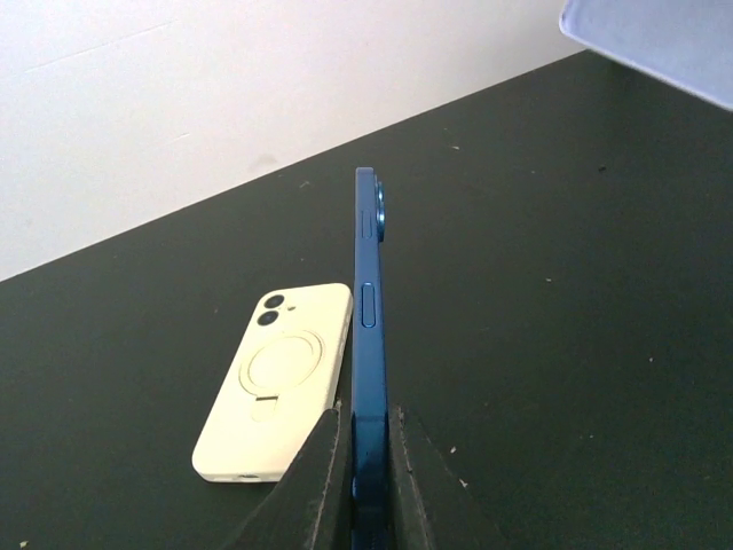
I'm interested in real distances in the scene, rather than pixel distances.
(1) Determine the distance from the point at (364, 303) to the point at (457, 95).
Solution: 60.0 cm
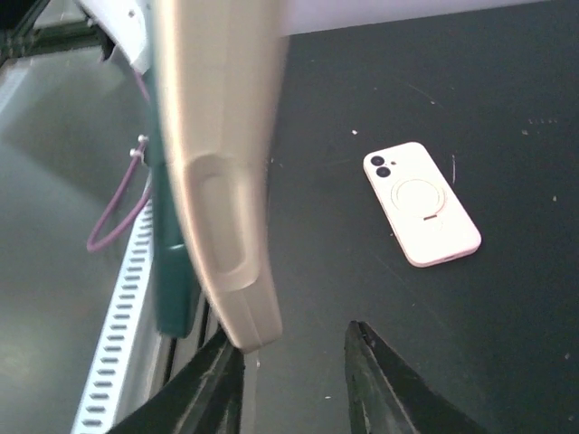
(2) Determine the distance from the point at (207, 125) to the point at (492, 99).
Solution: 51.7 cm
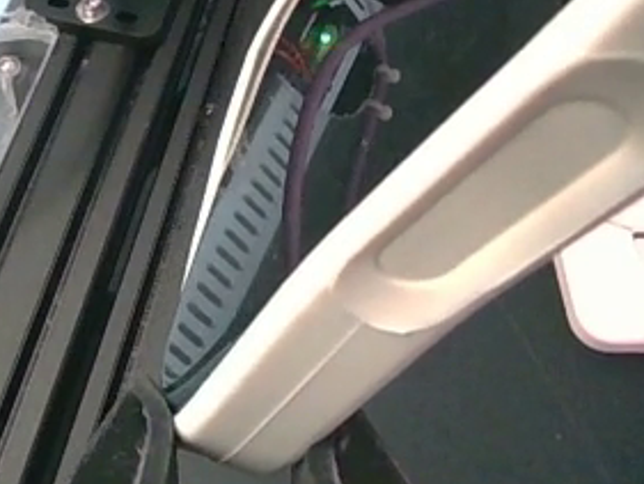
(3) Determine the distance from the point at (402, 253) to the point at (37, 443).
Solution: 30.5 cm
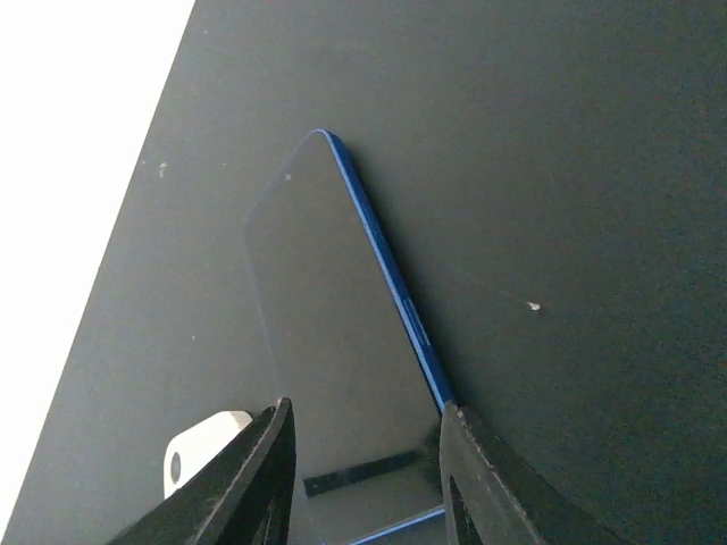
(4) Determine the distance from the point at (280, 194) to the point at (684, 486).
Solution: 16.8 cm
